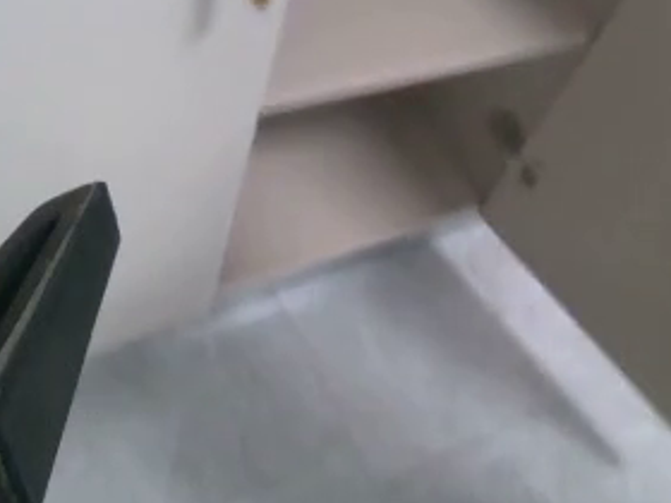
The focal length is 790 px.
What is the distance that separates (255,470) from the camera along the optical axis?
867mm

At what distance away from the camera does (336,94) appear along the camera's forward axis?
24.29 inches

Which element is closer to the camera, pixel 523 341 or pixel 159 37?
pixel 159 37

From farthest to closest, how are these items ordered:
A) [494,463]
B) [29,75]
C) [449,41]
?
[494,463] → [449,41] → [29,75]

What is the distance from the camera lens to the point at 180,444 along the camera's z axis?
0.859 metres

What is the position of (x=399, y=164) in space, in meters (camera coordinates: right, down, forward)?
(0.079, -0.109, 0.969)

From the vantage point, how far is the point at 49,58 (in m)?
0.415

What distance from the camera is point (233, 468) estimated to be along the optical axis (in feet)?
2.828

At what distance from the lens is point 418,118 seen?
3.327 feet

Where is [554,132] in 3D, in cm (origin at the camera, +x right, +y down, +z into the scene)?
(23.7, -12.9, 84.0)

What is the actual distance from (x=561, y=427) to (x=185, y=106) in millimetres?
694

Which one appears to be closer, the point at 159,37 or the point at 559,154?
the point at 159,37

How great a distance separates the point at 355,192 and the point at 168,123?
42.6 centimetres

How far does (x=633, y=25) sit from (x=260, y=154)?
1.382 feet

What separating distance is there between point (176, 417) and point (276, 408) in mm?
115

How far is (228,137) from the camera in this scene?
57.5 cm

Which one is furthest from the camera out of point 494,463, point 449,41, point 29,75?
point 494,463

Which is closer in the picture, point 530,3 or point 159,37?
point 159,37

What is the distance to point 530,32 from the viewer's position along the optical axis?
72.9 cm

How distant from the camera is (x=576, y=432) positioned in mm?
999

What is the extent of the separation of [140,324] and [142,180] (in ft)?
0.793

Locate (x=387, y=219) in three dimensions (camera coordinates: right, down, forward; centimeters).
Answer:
(6.1, -3.9, 92.5)

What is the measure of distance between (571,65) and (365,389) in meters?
0.442
